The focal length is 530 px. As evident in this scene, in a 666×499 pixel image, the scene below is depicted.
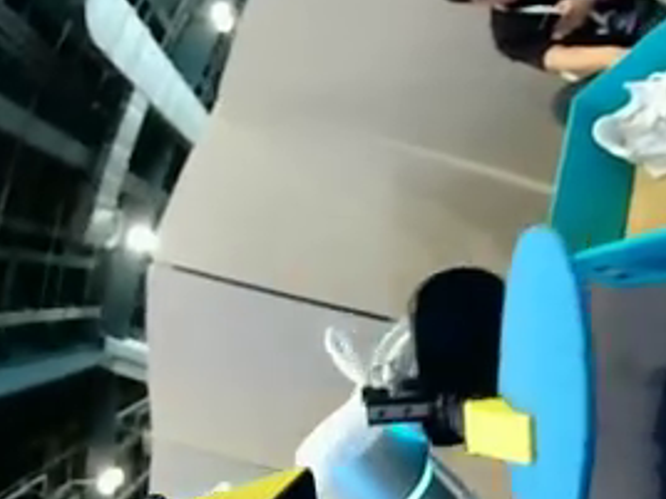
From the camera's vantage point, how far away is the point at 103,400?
599.8 centimetres

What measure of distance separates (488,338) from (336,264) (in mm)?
1486

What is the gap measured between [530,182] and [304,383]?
1158 millimetres

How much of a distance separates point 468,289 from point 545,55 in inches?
55.70

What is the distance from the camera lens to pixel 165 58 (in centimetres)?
558.2

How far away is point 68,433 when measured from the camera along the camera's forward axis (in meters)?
5.782

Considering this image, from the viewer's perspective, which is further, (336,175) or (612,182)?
(336,175)

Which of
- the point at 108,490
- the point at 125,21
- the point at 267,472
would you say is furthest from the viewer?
the point at 108,490

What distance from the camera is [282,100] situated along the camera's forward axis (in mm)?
1947

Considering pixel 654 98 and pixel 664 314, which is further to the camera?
pixel 664 314

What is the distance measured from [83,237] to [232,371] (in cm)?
463.1

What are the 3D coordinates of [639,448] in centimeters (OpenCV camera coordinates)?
(39.4, 26.9, 57.0)

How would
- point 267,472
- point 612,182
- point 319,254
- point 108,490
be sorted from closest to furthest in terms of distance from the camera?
point 612,182 < point 319,254 < point 267,472 < point 108,490

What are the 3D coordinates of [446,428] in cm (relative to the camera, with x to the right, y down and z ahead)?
(6.5, 10.9, 29.9)

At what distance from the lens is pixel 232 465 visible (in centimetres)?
202.5

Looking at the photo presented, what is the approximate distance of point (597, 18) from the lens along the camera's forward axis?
135.7 cm

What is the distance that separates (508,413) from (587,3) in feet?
5.007

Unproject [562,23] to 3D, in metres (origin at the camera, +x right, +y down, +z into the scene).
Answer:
(0.635, -0.695, 1.353)

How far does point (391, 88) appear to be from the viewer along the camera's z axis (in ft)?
6.238

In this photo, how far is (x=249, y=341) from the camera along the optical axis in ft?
5.961

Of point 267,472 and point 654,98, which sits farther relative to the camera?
point 267,472

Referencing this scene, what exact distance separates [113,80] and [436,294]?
6.094 m

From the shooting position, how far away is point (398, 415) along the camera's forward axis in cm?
29.4
